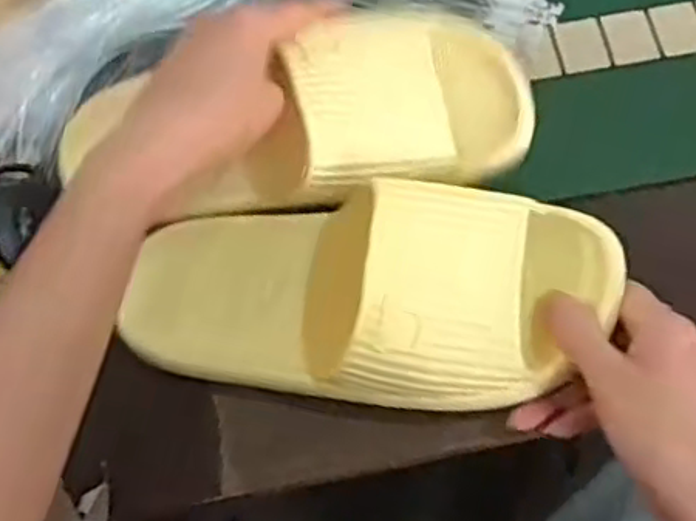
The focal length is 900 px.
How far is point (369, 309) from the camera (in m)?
0.403
